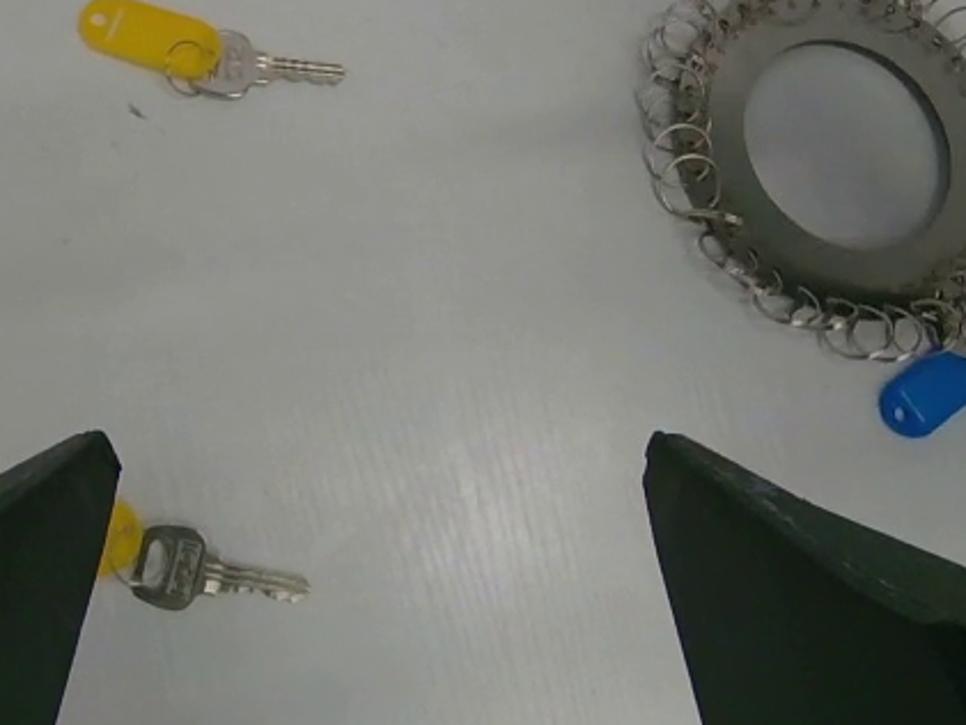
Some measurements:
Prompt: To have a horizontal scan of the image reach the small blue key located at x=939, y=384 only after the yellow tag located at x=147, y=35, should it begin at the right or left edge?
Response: left

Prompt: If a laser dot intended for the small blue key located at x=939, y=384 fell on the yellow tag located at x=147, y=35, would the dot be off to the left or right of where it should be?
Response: left

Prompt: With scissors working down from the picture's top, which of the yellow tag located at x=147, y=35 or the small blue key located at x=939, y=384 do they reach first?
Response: the yellow tag

